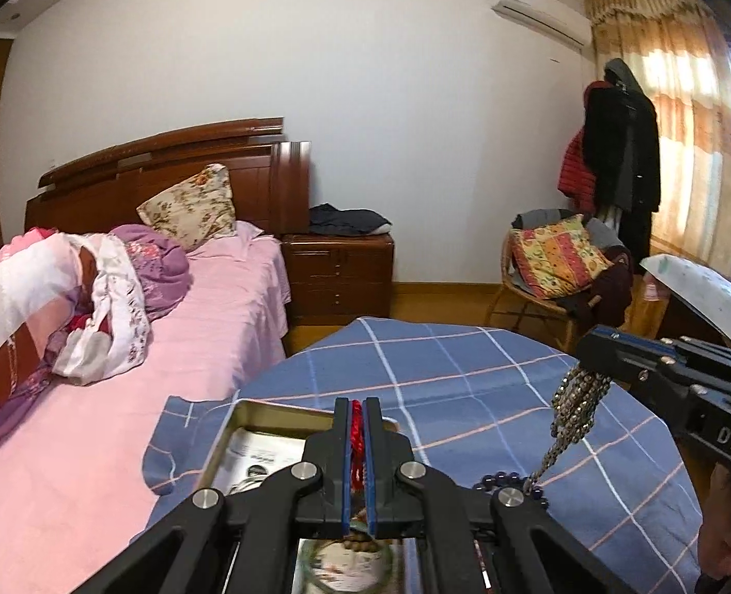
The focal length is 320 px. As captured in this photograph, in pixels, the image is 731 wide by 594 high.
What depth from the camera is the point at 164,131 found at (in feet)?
4.531

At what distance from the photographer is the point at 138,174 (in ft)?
4.272

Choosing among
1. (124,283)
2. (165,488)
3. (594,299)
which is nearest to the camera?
(165,488)

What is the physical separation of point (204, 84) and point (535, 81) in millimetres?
2060

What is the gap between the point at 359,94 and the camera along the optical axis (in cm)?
152.5

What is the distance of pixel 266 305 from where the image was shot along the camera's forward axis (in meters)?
1.011

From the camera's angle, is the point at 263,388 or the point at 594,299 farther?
the point at 594,299

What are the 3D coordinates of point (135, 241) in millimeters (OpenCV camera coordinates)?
(-712, -192, 796)

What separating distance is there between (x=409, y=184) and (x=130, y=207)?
1575 millimetres

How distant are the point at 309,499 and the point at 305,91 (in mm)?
1869

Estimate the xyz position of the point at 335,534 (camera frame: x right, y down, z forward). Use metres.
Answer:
(-0.007, 0.057, 0.061)

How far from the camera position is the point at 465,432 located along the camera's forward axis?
0.300 m

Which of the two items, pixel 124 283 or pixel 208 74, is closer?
pixel 124 283

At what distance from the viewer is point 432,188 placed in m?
1.818

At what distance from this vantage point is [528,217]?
139.1 centimetres

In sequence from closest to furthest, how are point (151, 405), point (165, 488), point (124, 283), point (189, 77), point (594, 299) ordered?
point (165, 488), point (151, 405), point (124, 283), point (594, 299), point (189, 77)

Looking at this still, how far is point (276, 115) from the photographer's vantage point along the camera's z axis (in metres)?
1.499

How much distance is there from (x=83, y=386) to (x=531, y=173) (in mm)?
2445

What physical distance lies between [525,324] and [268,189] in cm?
157.4

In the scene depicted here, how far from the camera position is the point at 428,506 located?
6.1 cm

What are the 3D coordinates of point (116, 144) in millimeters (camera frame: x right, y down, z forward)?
(-1481, -980, 1322)

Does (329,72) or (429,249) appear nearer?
(329,72)

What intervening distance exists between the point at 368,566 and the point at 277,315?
3.369 ft
